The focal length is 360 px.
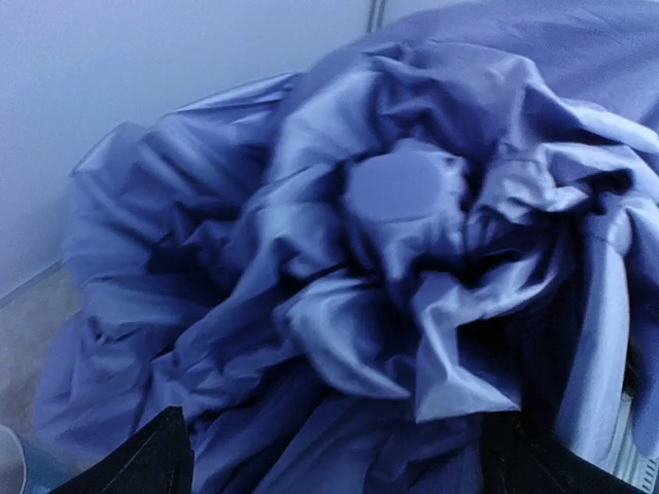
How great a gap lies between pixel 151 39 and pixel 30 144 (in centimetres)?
21.4

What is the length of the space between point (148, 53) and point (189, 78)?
0.288 feet

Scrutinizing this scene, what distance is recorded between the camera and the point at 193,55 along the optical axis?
0.466 meters

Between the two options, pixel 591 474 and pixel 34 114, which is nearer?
pixel 591 474

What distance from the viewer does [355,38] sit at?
0.737 m

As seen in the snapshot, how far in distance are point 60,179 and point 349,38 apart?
0.643 m

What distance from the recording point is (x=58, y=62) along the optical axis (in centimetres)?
31.2

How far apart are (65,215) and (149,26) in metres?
0.293

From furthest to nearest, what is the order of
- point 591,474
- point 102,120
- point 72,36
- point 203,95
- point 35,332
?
point 203,95 → point 102,120 → point 35,332 → point 72,36 → point 591,474

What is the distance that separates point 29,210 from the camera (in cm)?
37.7

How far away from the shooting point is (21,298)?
38.7cm

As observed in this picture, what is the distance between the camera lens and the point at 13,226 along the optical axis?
0.364 metres

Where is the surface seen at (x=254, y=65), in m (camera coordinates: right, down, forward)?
(-0.132, -0.317, 0.571)

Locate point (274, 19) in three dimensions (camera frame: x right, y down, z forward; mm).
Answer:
(-97, -394, 538)

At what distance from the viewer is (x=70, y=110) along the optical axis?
0.361 metres

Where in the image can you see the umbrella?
[402,190]

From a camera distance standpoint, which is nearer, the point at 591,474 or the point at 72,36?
the point at 591,474

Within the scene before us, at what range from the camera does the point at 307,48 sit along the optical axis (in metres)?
0.646
